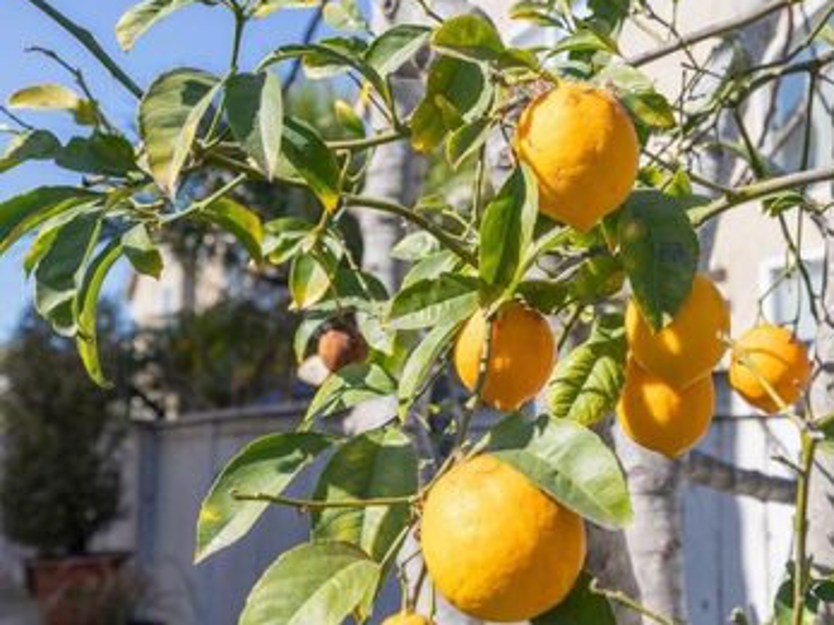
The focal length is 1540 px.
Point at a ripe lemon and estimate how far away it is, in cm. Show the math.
Location: (498, 542)
Edge pixels: (436, 481), (561, 599)
Size in pixels = √((561 - 436)² + (599 - 481)²) = 172 px
Physical size ≈ 8.0 cm
Distance = focal length · physical size / size in pixels = 1540 · 8.0 / 172 = 71.6 cm
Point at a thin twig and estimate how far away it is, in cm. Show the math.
Location: (320, 503)
Edge pixels: (234, 496), (412, 501)
Size in pixels = √((412 - 234)² + (501 - 496)²) = 178 px
Physical size ≈ 8.3 cm
Distance = focal length · physical size / size in pixels = 1540 · 8.3 / 178 = 71.8 cm
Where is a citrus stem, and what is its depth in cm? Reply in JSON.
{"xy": [801, 554], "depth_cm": 82.7}
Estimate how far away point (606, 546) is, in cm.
111.1
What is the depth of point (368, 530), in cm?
76.7
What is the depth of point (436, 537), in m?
0.72
